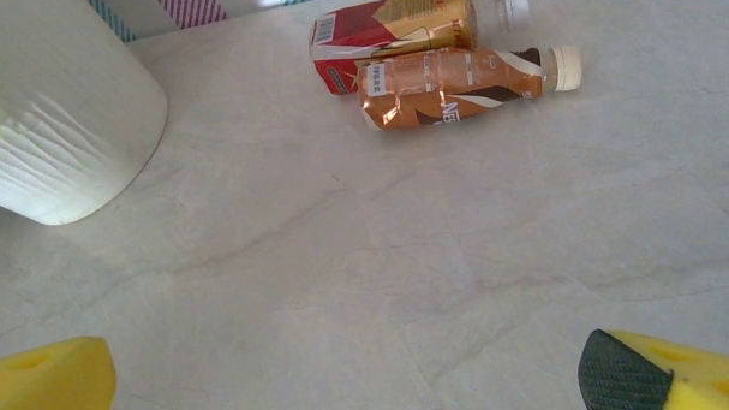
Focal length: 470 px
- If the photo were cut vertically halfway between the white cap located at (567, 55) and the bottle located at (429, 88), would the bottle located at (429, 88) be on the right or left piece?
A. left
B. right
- A
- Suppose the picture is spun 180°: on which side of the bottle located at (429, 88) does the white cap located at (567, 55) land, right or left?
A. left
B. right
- A
